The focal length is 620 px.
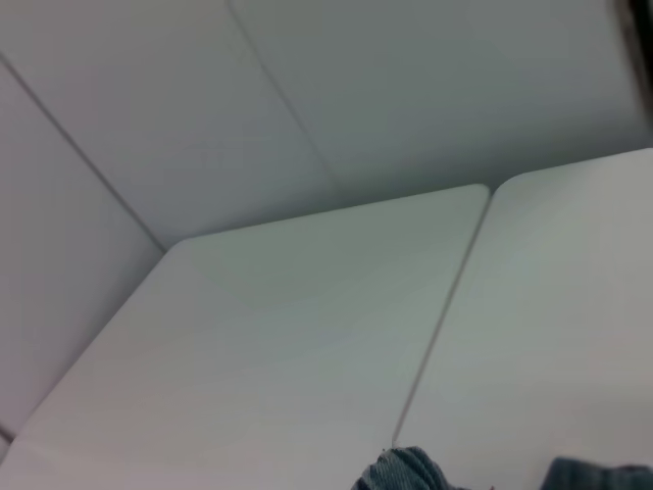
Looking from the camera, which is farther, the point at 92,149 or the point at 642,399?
the point at 92,149

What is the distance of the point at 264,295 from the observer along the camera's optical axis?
814mm

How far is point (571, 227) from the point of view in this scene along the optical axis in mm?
599

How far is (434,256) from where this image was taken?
26.79 inches

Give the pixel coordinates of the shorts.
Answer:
(408,475)

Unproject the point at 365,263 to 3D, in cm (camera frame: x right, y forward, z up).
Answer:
(5.6, 74.2, -1.9)

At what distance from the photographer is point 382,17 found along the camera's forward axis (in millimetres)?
698

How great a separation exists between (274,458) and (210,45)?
52.3 cm

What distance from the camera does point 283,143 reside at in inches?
34.44

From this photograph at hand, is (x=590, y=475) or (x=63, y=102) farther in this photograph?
(x=63, y=102)

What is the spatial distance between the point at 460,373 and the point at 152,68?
605 mm

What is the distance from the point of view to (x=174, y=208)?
106.3 centimetres

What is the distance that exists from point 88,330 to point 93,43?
1.450 ft

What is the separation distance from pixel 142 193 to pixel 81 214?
105 mm

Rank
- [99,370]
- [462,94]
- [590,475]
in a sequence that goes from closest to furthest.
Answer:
[590,475], [462,94], [99,370]

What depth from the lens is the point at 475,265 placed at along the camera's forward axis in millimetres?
632

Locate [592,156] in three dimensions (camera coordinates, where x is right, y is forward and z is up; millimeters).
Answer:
(307, 707, 103)

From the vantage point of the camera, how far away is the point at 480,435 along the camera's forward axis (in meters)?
0.480
